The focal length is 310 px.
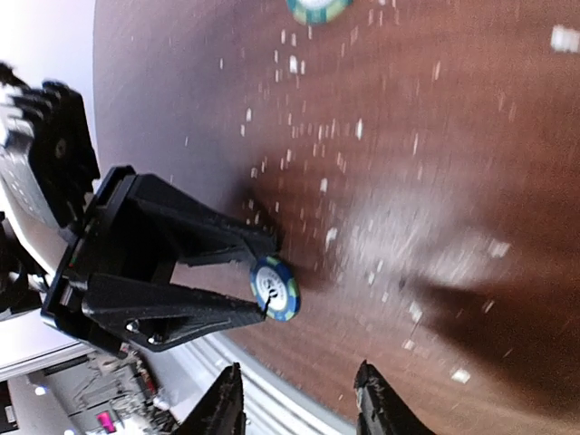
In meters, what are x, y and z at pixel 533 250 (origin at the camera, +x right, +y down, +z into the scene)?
(0.069, 0.010, 0.070)

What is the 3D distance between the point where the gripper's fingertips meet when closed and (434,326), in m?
0.05

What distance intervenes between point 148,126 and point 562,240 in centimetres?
31.7

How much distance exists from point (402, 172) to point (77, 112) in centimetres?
11.9

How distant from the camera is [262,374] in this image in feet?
0.69

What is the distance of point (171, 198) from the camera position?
14.9 cm

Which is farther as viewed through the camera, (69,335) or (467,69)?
(69,335)

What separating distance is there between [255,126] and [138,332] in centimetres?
12.0

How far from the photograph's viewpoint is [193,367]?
0.35 meters

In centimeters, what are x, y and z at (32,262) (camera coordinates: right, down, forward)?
(-15.9, 2.8, 13.7)

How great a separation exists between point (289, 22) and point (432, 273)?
0.386ft

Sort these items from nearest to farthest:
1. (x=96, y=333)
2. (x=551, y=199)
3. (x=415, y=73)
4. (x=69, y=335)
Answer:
1. (x=551, y=199)
2. (x=415, y=73)
3. (x=69, y=335)
4. (x=96, y=333)

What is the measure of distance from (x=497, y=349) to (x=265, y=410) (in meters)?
0.21

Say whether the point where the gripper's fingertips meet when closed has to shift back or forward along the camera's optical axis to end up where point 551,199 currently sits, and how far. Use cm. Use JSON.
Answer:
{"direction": "back", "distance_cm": 2.8}

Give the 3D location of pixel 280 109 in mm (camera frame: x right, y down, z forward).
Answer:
(-6, -48, 134)

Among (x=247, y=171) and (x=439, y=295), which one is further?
(x=247, y=171)

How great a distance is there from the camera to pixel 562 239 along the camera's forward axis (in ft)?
0.21

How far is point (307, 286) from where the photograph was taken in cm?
14.8

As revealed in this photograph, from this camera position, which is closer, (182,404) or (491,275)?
(491,275)

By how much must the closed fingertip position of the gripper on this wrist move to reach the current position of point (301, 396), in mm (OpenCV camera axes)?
(3, 65, 87)

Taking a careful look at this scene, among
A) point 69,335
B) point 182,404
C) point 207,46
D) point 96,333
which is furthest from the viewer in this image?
point 182,404

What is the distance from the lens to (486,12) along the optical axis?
0.06 m

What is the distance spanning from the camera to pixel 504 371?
3.18 inches

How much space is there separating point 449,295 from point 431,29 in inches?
3.45

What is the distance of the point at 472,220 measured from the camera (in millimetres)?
84

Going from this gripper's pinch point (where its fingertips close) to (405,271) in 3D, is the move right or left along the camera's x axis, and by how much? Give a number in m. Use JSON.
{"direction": "right", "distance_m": 0.039}

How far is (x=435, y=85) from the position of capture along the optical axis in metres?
0.08
